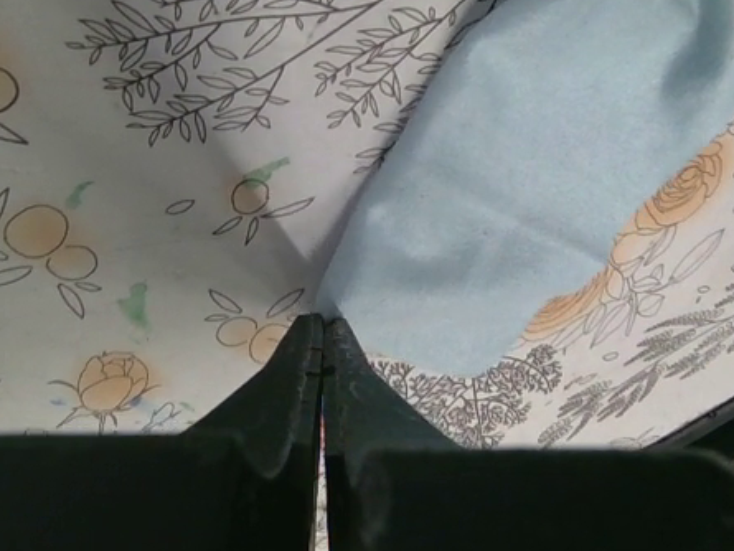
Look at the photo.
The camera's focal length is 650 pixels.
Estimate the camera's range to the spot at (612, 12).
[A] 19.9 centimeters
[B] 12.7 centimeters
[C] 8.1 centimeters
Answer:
B
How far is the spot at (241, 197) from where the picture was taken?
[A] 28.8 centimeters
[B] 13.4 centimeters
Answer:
B
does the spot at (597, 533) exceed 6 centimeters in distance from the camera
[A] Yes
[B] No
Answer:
B
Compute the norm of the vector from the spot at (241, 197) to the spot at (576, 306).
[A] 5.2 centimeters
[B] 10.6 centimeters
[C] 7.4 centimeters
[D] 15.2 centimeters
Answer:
B
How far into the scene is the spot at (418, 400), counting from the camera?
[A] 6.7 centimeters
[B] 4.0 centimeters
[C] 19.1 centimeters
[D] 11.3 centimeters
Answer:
C
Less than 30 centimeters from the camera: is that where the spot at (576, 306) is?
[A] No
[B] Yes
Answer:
B
